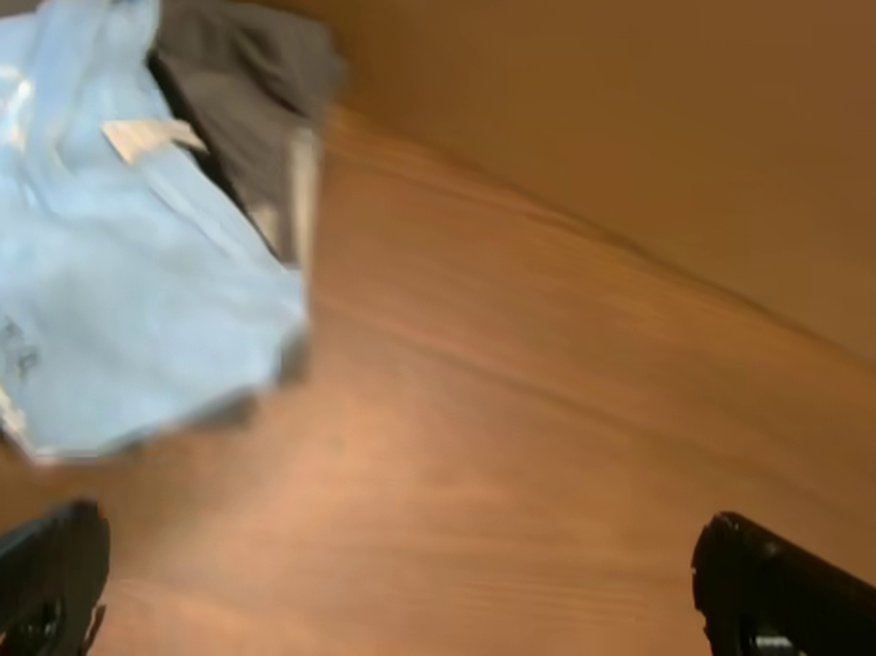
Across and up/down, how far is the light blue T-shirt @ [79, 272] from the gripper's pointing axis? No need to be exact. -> Left 156 mm / down 40 mm.
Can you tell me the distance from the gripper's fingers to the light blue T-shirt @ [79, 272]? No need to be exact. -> 258 mm.
